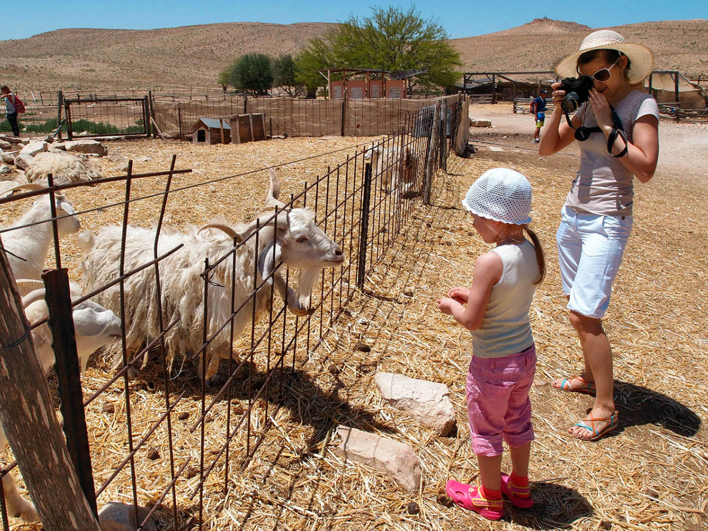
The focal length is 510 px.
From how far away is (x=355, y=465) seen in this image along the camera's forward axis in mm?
2898

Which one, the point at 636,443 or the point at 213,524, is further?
the point at 636,443

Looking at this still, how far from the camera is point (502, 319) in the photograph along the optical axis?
2382 mm

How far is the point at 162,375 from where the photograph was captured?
373 centimetres

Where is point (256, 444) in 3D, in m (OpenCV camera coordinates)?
(-0.57, 1.05, 3.01)

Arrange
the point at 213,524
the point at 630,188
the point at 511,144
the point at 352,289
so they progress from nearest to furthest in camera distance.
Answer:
the point at 213,524 → the point at 630,188 → the point at 352,289 → the point at 511,144

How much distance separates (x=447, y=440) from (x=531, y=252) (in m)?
1.43

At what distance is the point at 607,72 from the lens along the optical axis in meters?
2.94

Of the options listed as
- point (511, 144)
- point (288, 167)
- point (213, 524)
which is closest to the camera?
point (213, 524)

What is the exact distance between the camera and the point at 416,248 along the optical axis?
6.54 metres

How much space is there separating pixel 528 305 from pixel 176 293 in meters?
2.36

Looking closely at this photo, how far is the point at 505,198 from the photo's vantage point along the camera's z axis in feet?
7.44

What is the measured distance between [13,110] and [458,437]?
16678 mm

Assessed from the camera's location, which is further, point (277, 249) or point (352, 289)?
point (352, 289)

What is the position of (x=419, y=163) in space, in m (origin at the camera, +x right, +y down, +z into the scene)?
(1.14, -1.78, 8.90)

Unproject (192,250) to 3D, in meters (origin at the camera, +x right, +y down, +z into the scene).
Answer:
(-1.14, -0.10, 3.60)

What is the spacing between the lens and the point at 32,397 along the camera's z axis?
4.52ft

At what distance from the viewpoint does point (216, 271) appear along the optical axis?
3.46m

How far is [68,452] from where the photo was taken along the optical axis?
155cm

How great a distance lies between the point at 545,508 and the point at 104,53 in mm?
93197

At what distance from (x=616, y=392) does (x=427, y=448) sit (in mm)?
1614

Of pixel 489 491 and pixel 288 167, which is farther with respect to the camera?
pixel 288 167

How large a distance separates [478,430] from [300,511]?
0.99m
